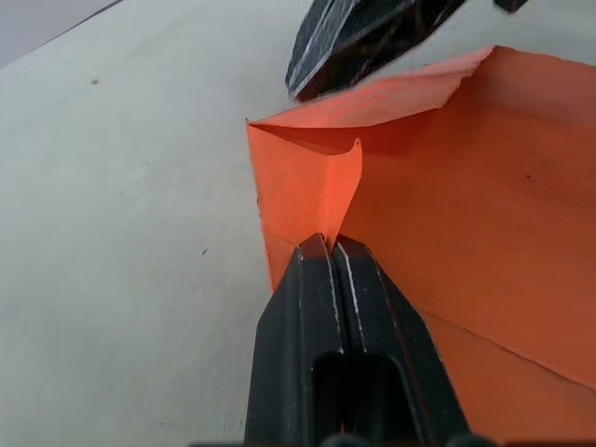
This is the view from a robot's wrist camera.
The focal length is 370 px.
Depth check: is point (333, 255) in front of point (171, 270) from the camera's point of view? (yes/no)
yes
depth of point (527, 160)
12.6 cm
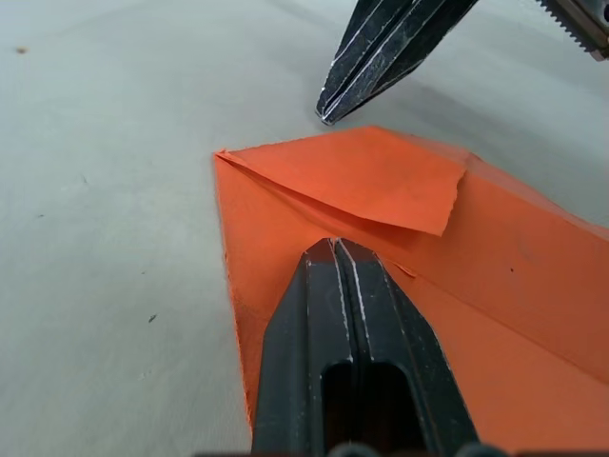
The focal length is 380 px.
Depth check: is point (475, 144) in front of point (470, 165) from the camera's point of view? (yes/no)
no
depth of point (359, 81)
12.9 cm
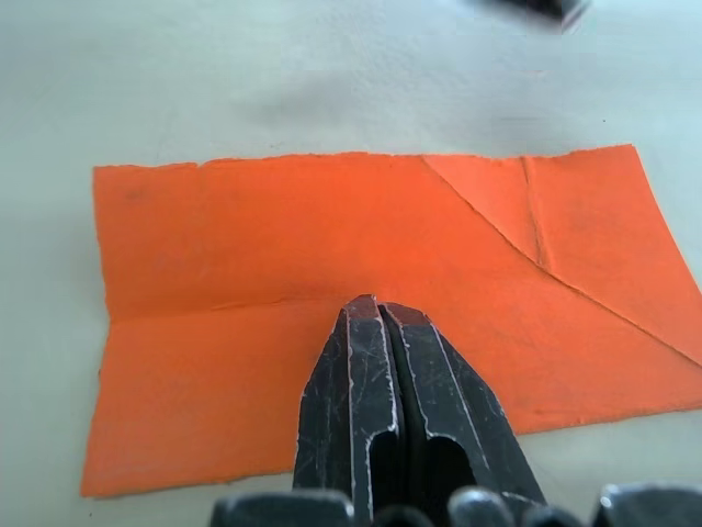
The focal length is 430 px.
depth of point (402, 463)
6.0 cm
